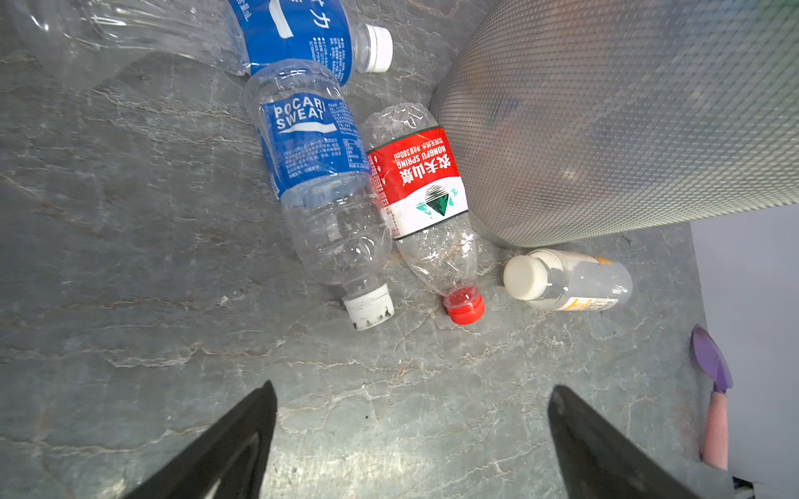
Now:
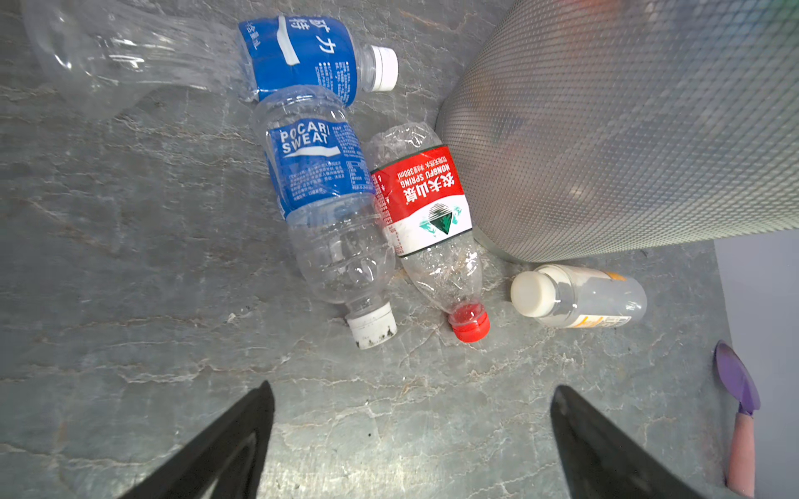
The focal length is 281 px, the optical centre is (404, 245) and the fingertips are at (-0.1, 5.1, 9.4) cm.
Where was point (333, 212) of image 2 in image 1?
[329, 191]
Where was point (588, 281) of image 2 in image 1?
[578, 265]
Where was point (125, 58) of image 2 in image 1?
[106, 21]
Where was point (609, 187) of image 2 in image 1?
[603, 166]
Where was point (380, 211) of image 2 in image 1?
[376, 192]
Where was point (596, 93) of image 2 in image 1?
[592, 70]
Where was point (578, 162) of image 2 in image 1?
[574, 141]
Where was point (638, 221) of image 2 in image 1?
[630, 201]
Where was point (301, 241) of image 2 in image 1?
[297, 220]
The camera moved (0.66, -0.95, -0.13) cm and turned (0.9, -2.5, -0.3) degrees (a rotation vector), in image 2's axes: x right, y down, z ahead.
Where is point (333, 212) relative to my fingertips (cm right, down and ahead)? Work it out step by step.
Match in image 1: (329, 191)
Lens distortion: small
Without the rotation = (329, 191) rotated by (-0.9, 2.5, 0.3) degrees = (342, 196)
Disparity in y = 196 - 212 = -16 px
Pixels from centre = 196 - 245 = -49 px
Depth = (focal length * move down - pixels from centre * move ahead) / disparity = (281 * (-0.95) - (-49) * (-0.13)) / (-16) = (-266.95 - 6.37) / (-16) = -273.32 / (-16) = 17.1 cm
Right of the camera = (x - centre x) * depth / focal length = (333 - 404) * 17.1 / 281 = -4.3 cm
Down from the camera = (y - centre y) * depth / focal length = (212 - 245) * 17.1 / 281 = -2.0 cm
Offset = (right, down, depth) - fingertips = (-4.3, -2.0, 17.1) - (-0.1, 5.1, 9.4) = (-4.2, -7.1, 7.7) cm
Would closing now pinch that exact spot? no
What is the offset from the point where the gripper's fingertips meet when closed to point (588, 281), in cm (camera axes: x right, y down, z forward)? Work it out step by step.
Match in image 1: (578, 265)
Lens distortion: small, but non-square pixels can throw off triangulation
Estimated depth: about 27.0 cm
Right of the camera: about 17.6 cm
Down from the camera: about 3.2 cm
Offset = (right, down, depth) - fingertips = (17.6, 3.2, 27.0) - (-0.1, 5.1, 9.4) = (17.7, -1.9, 17.6) cm
Would closing now pinch that exact spot? no
